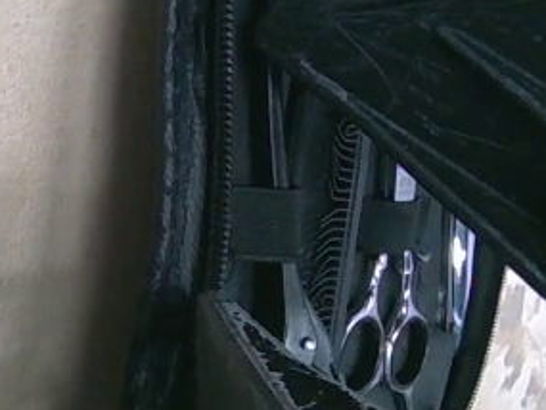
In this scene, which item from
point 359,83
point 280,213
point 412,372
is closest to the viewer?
point 359,83

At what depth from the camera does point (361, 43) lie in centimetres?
16.4

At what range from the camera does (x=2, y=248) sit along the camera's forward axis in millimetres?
157

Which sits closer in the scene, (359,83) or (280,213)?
(359,83)

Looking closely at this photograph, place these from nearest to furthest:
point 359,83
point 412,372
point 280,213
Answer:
1. point 359,83
2. point 280,213
3. point 412,372

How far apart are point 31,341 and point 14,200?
31mm

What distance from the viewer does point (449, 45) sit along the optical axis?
6.17 inches

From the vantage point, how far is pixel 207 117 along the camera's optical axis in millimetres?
172

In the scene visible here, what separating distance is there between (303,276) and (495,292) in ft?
0.387

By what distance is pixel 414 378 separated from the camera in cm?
28.8

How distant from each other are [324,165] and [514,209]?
0.068 meters

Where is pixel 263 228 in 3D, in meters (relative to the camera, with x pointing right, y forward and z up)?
(-0.003, 0.189, -0.005)

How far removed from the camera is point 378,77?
0.165 metres

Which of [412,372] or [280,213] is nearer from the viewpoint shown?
[280,213]

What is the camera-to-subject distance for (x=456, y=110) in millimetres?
160

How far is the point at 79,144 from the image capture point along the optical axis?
0.169 metres

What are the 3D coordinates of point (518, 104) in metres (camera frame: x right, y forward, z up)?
(0.042, 0.155, 0.018)

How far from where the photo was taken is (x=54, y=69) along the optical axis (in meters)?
0.160

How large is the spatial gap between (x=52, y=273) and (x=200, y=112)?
4.6 centimetres

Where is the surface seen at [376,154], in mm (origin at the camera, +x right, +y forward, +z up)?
(28, 247, 15)

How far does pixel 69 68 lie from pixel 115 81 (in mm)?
13

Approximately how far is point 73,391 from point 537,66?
0.113 meters
